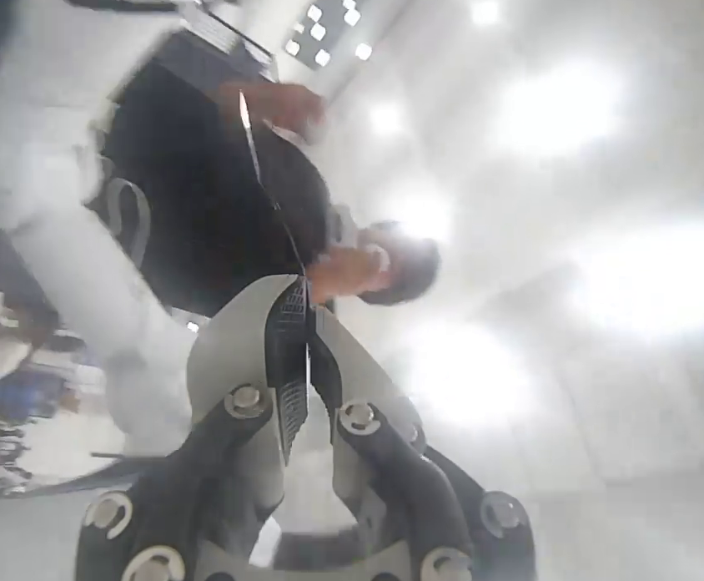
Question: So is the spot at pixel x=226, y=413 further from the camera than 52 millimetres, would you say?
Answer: Yes

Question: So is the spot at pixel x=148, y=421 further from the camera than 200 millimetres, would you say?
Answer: Yes

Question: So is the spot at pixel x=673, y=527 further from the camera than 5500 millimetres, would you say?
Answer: No

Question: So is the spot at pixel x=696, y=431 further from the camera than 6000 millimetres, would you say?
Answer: No

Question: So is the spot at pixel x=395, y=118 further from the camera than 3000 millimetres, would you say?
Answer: Yes

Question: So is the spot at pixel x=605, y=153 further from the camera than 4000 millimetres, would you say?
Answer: Yes

